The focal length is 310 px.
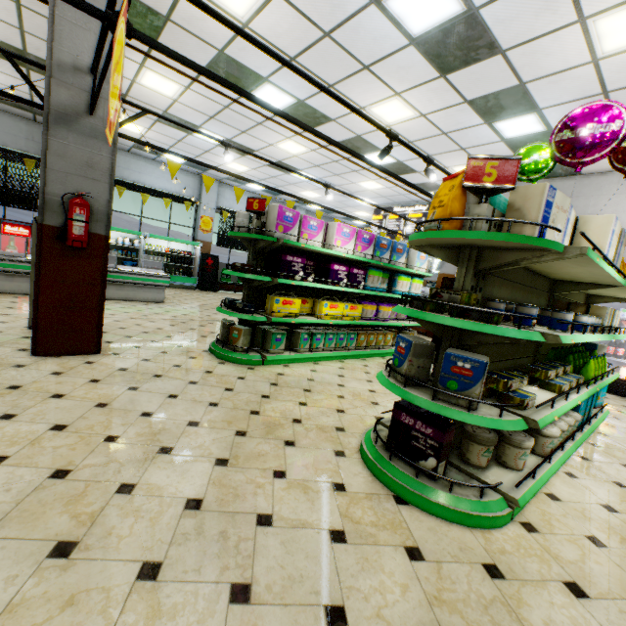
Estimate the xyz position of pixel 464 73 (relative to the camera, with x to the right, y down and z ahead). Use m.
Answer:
(2.41, -3.82, 5.00)

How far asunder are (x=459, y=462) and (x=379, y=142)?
25.1 ft

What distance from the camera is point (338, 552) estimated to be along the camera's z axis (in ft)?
5.68

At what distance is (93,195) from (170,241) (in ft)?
31.5

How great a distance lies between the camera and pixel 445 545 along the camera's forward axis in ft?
6.22

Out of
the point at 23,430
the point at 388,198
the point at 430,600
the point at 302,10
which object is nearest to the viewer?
the point at 430,600

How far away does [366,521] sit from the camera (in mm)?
1982

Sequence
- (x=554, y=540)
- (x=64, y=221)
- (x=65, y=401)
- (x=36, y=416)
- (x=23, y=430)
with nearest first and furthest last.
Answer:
(x=554, y=540) < (x=23, y=430) < (x=36, y=416) < (x=65, y=401) < (x=64, y=221)

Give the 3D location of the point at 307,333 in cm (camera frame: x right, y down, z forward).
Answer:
(-9, 34, 534)

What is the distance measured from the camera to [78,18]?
341 cm

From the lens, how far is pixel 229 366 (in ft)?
14.8

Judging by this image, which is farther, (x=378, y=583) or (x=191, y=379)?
(x=191, y=379)

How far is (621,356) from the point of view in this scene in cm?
670

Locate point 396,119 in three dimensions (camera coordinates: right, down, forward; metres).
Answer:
(1.78, -4.12, 6.68)

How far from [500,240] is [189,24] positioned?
588 centimetres

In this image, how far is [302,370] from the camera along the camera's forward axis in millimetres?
4875

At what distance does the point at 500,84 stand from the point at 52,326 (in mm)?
7442

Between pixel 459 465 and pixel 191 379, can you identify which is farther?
pixel 191 379

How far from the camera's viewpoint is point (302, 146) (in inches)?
349

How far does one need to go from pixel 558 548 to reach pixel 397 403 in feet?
4.27

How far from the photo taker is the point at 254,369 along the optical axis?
4.56 m

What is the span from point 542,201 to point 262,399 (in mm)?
3136

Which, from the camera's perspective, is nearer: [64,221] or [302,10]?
[64,221]
